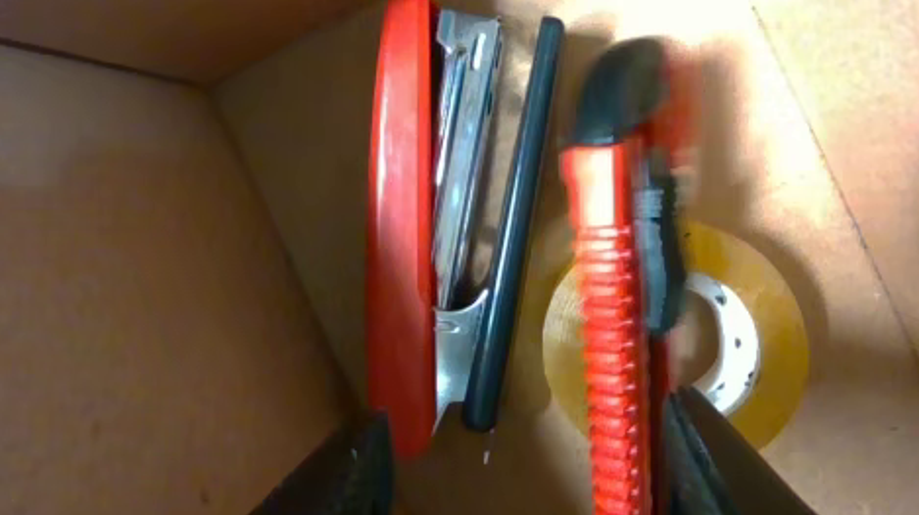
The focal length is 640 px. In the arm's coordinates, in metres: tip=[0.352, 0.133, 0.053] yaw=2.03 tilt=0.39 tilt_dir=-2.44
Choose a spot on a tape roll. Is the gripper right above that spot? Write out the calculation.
Tape roll: pixel (724, 263)
Spot straight below the gripper: (533, 349)
Error right in the image ≈ 0.042 m
Error up in the image ≈ 0.024 m
Image right, in the arm's axes = (cos(yaw), sin(yaw)) = (cos(2.03), sin(2.03)) = (-0.443, 0.896)
Image up, in the arm's axes = (-sin(yaw), cos(yaw)) = (-0.896, -0.443)
Move = error right * image right + error up * image up = 0.042 * (-0.443, 0.896) + 0.024 * (-0.896, -0.443) = (-0.040, 0.027) m
Goal = tip + move = (0.352, 0.133) + (-0.040, 0.027) = (0.312, 0.160) m
Distance to move = sqrt((-0.040)^2 + 0.027^2) = 0.048 m
Lined up (within 0.02 m)? 0.048 >= 0.02, so no
